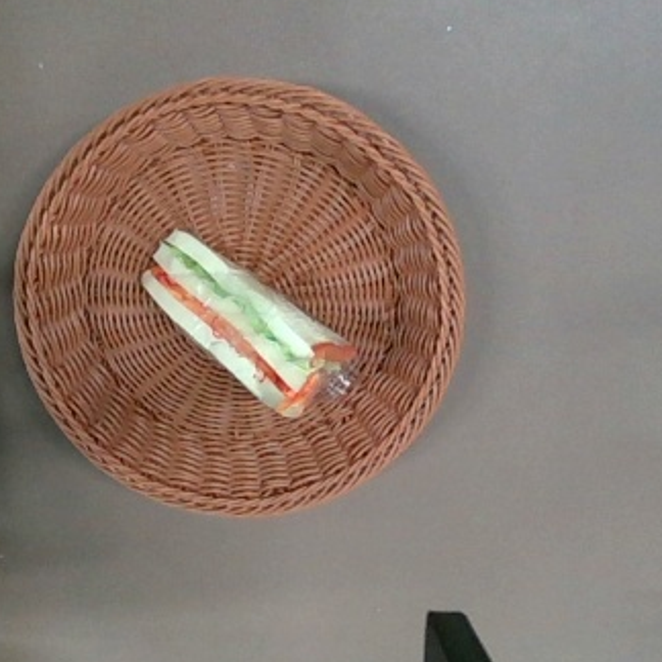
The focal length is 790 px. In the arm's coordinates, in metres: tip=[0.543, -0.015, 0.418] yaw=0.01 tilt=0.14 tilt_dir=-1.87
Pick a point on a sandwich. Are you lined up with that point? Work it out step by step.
Sandwich: pixel (248, 325)
Where the gripper would land: (256, 292)
Gap right in the picture ≈ -0.004 m
Gap up in the picture ≈ -0.018 m
Picture right, in the arm's axes = (cos(yaw), sin(yaw)) = (cos(0.01), sin(0.01)) = (1.000, 0.010)
Picture up, in the arm's axes = (-sin(yaw), cos(yaw)) = (-0.010, 1.000)
Move = gap right · picture right + gap up · picture up = -0.004 · (1.000, 0.010) + (-0.018) · (-0.010, 1.000) = (-0.004, -0.018) m
Target = tip + move = (0.543, -0.015) + (-0.004, -0.018) = (0.539, -0.033) m
Length of the move = √((-0.004)² + (-0.018)²) = 0.018 m
Lined up (within 0.02 m)? 0.018 < 0.02, so yes
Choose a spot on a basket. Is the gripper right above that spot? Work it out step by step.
Basket: pixel (313, 176)
Where the gripper would land: (256, 292)
Gap right in the picture ≈ 0.037 m
Gap up in the picture ≈ 0.066 m
Picture right, in the arm's axes = (cos(yaw), sin(yaw)) = (cos(0.01), sin(0.01)) = (1.000, 0.010)
Picture up, in the arm's axes = (-sin(yaw), cos(yaw)) = (-0.010, 1.000)
Move = gap right · picture right + gap up · picture up = 0.037 · (1.000, 0.010) + 0.066 · (-0.010, 1.000) = (0.036, 0.066) m
Target = tip + move = (0.543, -0.015) + (0.036, 0.066) = (0.579, 0.051) m
Length of the move = √(0.036² + 0.066²) = 0.075 m
Lined up (within 0.02 m)? 0.075 ≥ 0.02, so no
